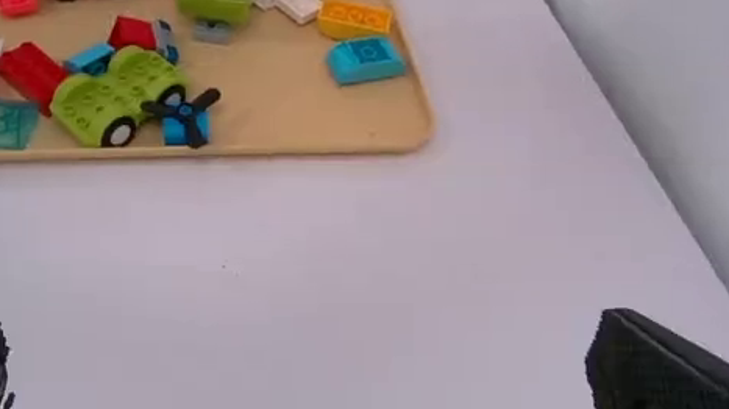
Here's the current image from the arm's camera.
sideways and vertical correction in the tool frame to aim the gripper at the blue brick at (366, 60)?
5.4 cm right, 10.6 cm down
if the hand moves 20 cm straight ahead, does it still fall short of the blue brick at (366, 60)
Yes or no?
yes
